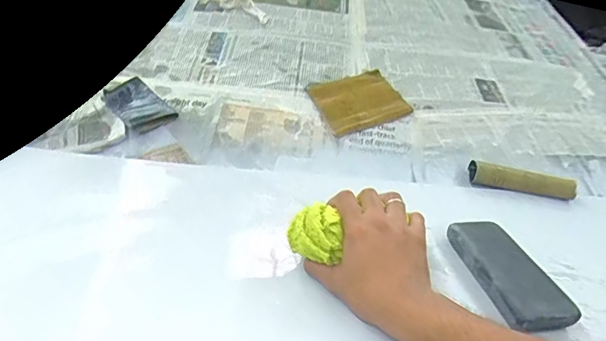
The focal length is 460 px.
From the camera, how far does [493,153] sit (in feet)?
2.26

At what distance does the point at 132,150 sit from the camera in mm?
617

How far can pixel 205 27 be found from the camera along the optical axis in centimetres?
78.5

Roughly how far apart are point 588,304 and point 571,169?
0.30 meters

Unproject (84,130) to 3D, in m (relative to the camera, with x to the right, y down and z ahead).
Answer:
(-0.301, -0.055, 0.631)

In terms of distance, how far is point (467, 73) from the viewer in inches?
30.20

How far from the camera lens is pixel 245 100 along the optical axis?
0.69 meters

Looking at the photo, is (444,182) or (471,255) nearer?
(471,255)

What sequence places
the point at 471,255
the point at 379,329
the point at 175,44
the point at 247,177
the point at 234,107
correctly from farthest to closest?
the point at 175,44 → the point at 234,107 → the point at 247,177 → the point at 471,255 → the point at 379,329

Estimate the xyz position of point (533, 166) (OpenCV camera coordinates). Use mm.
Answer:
(356, -6, 708)

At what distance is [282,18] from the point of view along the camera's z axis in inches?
32.10

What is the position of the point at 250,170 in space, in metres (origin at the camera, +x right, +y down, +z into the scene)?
(-0.070, 0.000, 0.604)

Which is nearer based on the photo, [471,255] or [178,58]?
[471,255]

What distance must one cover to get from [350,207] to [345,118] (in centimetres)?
27.7

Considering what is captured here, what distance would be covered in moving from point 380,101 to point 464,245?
293 mm

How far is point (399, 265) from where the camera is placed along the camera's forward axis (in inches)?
15.49

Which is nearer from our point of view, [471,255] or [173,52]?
[471,255]

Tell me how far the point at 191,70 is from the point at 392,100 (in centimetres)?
32.0

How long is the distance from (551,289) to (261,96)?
1.492 feet

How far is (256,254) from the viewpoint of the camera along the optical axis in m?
0.50

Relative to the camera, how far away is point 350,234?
42.1cm

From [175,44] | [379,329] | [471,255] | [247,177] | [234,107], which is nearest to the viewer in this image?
[379,329]

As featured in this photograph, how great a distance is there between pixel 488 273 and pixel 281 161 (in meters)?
0.30
